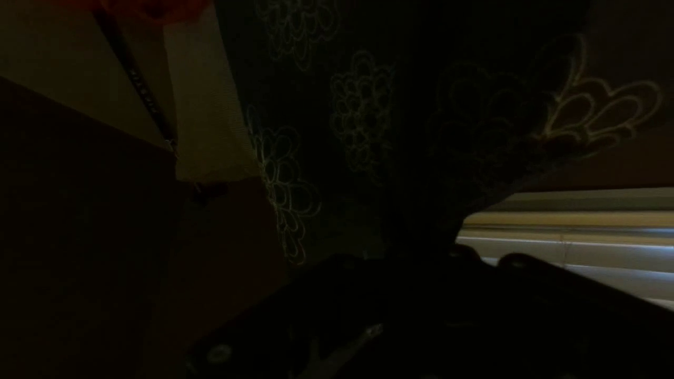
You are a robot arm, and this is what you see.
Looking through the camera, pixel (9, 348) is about 1.115 metres away.
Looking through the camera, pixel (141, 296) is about 1.441 metres away.
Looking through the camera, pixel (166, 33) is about 0.923 metres away.
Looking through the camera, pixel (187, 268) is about 1.426 metres away.
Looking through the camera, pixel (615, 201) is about 0.654 metres away.
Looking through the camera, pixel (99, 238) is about 1.306 metres away.
